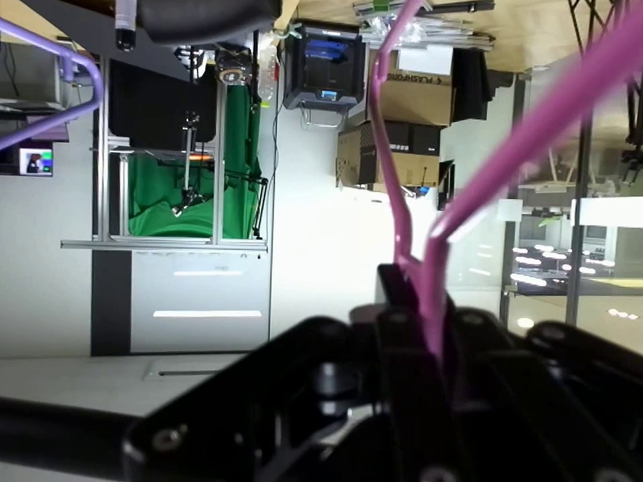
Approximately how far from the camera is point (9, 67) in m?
3.637

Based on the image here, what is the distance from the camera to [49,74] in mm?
3636

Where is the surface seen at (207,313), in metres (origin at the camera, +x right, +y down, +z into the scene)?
(-0.975, 0.621, 4.183)

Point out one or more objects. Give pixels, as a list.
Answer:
- lilac hanger (9,140)
- pink hanger (512,159)

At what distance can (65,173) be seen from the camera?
384.3 centimetres

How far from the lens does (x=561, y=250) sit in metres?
4.234

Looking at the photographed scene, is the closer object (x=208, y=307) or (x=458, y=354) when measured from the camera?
(x=458, y=354)

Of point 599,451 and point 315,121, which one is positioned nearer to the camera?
point 599,451

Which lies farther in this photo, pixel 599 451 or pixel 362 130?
pixel 362 130

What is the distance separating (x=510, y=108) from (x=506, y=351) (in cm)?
487.2

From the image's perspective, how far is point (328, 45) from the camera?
12.402 feet

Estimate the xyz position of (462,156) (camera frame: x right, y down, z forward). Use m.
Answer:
(1.276, -0.762, 4.463)

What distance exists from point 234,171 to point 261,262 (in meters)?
0.866

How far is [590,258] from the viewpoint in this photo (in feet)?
13.122

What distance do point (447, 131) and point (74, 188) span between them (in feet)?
10.431

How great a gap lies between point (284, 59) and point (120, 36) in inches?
108.37

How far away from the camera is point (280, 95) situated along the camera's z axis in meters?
4.036

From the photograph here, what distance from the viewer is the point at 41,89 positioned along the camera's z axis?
3.645m
